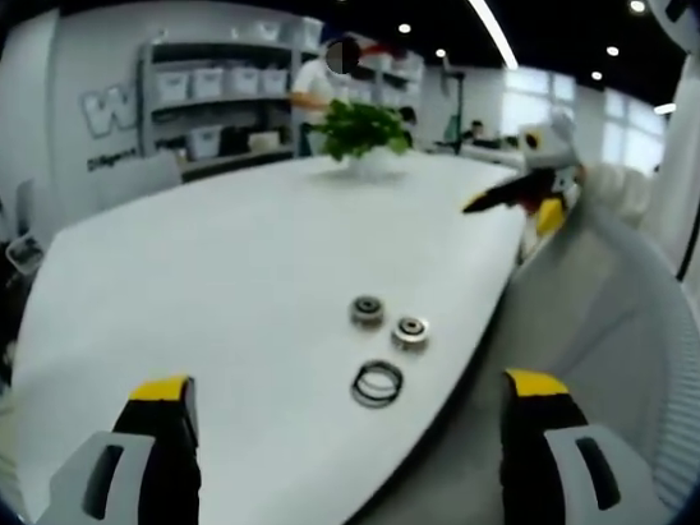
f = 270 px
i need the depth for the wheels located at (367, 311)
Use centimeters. 31.0cm
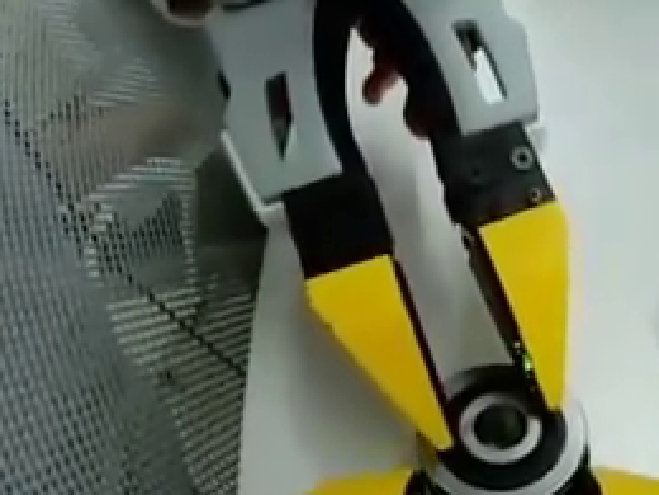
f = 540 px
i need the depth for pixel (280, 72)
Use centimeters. 12.8cm
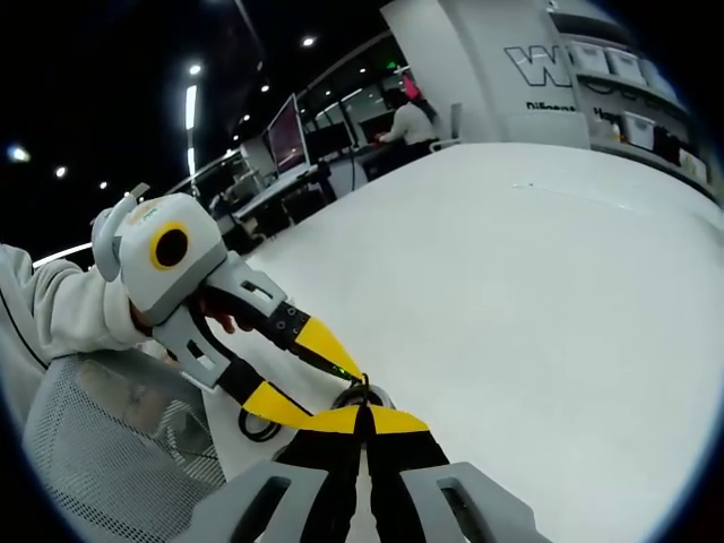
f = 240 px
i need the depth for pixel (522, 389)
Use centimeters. 11.8cm
